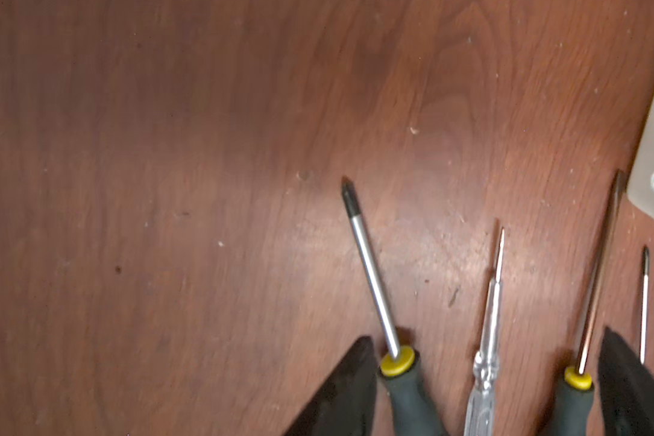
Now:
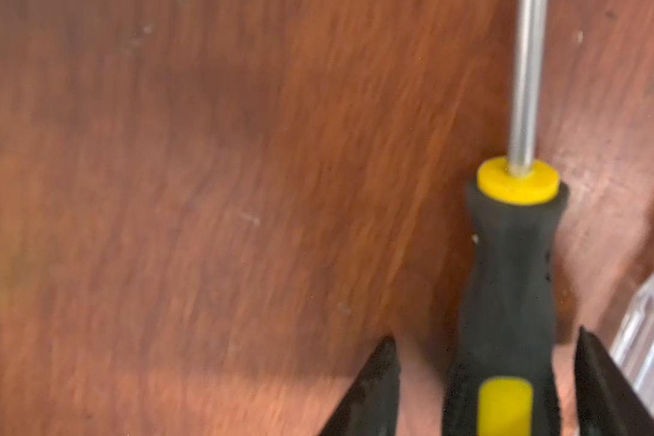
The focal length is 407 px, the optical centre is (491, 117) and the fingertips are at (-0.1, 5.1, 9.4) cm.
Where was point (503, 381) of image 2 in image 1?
out of view
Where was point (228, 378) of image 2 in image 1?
out of view
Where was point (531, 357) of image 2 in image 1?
[429, 434]
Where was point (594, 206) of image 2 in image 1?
[439, 359]
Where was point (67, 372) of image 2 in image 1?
out of view
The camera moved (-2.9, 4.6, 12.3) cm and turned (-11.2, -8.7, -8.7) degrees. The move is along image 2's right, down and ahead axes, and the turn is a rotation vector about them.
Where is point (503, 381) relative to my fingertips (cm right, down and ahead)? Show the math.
Match in image 1: out of view, so can't triangulate
Depth ≈ 7.4 cm
Right of the camera ≈ 0.2 cm
Down from the camera ≈ 4.5 cm
Offset = (right, down, depth) - fingertips = (0.2, 4.5, 7.4) - (-0.1, 5.1, 9.4) = (0.3, -0.6, -2.0) cm
Between the fingers? maybe
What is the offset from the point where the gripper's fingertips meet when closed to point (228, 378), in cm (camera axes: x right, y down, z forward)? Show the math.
Match in image 1: out of view, so can't triangulate
Depth ≈ 9.1 cm
Right of the camera ≈ -5.9 cm
Down from the camera ≈ 5.5 cm
Offset = (right, down, depth) - fingertips = (-5.9, 5.5, 9.1) - (-0.1, 5.1, 9.4) = (-5.8, 0.4, -0.3) cm
Between the fingers? no
